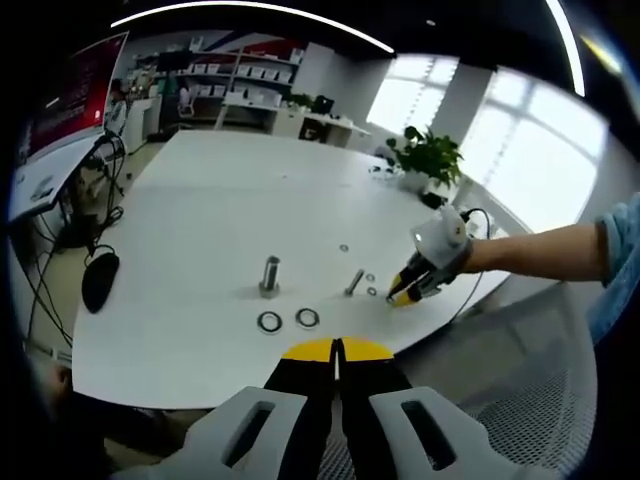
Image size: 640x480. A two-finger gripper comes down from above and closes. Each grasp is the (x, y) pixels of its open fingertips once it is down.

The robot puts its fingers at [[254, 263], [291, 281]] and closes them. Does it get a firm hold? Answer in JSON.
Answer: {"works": true}

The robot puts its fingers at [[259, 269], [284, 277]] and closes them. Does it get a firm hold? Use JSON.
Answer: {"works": true}

